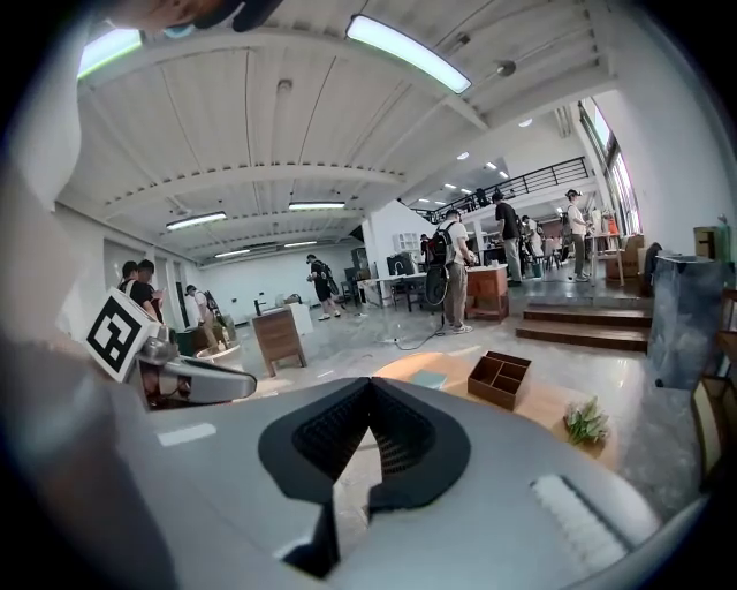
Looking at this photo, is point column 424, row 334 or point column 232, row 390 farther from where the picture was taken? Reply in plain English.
Of point column 424, row 334 and point column 232, row 390, the one with the larger depth is point column 424, row 334.
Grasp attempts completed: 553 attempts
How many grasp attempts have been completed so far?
So far, 553 grasp attempts have been completed.
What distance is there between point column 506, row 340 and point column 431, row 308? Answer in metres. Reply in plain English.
The distance separating point column 506, row 340 and point column 431, row 308 is roughly 1.73m.
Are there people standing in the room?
Yes, several people are.
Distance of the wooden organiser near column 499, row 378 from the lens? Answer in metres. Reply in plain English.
From the lens, the wooden organiser near column 499, row 378 is about 0.49m away.
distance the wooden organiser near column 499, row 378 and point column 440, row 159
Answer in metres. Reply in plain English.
The distance of the wooden organiser near column 499, row 378 from point column 440, row 159 is about 3.20m.
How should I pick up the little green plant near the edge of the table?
Hold it gently from low down near its base so the leaves aren't crushed or bent.
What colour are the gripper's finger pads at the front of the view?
The gripper's finger pads are black.
